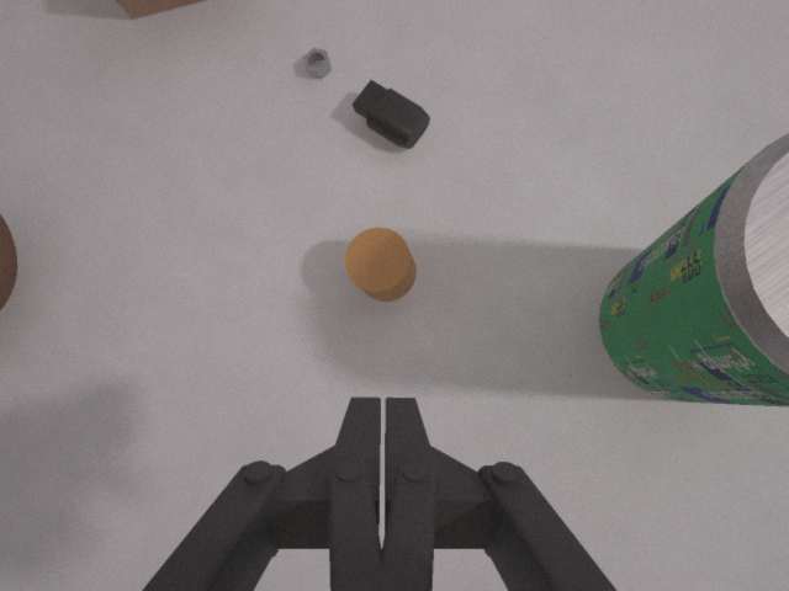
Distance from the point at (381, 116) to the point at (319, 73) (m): 0.049m
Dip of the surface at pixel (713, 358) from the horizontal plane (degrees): 90 degrees
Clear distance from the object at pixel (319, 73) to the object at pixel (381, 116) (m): 0.029m
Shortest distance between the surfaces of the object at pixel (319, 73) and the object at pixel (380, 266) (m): 0.098m
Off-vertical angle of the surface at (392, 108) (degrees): 90 degrees
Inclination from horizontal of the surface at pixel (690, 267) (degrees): 90 degrees
